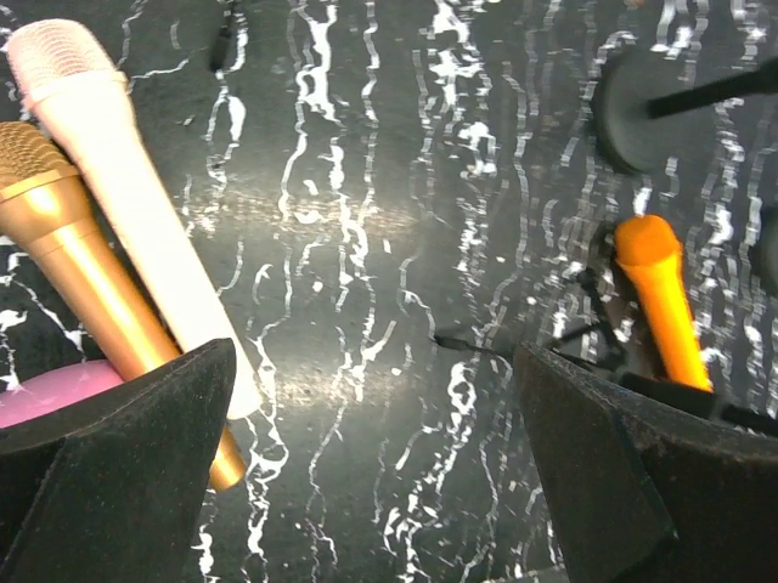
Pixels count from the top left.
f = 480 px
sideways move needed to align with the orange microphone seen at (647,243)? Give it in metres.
0.229 m to the right.
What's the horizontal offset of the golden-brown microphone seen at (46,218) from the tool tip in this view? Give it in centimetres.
16.2 cm to the left.
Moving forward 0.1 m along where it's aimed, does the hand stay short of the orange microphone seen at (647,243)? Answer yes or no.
Yes.
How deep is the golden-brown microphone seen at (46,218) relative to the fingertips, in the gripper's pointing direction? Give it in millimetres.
95 mm.
